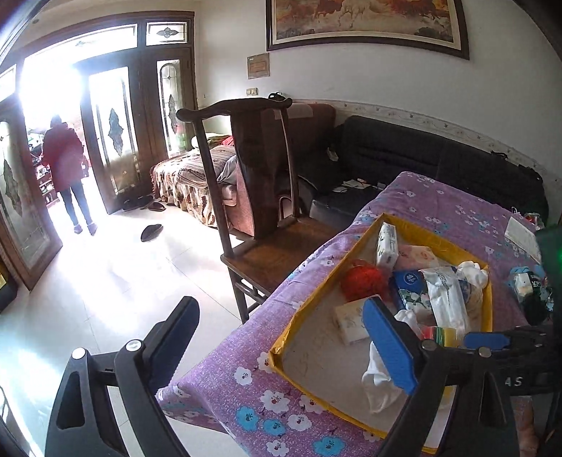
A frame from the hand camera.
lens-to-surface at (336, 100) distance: 1.71 m
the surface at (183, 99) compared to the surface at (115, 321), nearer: the surface at (115, 321)
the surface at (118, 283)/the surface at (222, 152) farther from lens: the surface at (222, 152)
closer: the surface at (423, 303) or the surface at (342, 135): the surface at (423, 303)
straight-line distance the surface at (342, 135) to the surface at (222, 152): 1.01 m
